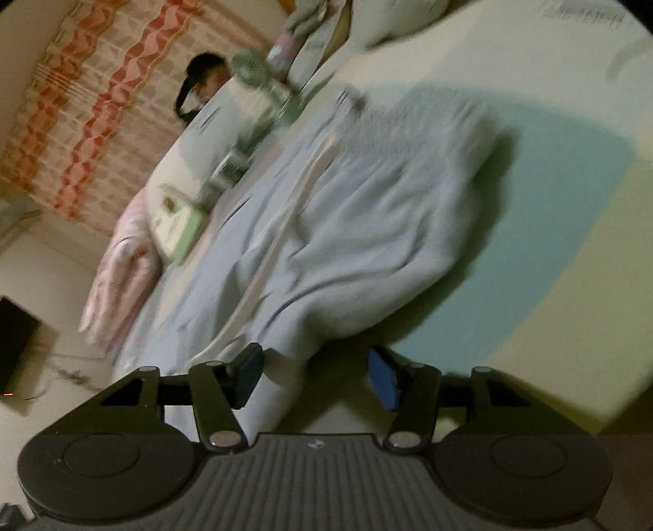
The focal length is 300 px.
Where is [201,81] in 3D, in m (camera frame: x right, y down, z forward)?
(-0.531, -0.907, 1.090)

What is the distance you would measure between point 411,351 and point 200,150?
2.746ft

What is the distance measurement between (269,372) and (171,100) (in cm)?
259.4

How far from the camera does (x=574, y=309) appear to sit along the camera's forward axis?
0.290 ft

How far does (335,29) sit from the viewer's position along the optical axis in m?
0.696

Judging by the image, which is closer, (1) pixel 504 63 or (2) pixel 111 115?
(1) pixel 504 63

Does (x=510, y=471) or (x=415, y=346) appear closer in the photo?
(x=510, y=471)

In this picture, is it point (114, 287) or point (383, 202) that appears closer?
point (383, 202)

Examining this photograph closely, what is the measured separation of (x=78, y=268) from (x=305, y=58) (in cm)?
270.0

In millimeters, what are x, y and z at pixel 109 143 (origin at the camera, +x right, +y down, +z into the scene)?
(-1770, -1176, 1942)

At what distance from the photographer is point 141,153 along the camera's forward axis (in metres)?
2.092

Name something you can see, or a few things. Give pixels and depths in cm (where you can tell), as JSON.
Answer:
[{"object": "patterned curtain", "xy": [98, 102], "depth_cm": 170.6}, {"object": "dark screen", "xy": [16, 347]}]

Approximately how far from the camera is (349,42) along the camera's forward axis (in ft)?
2.154

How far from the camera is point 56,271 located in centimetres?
196.8

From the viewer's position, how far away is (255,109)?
0.678 meters

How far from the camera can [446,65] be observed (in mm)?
228

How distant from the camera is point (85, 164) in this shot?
1960mm

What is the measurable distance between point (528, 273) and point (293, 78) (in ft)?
3.064
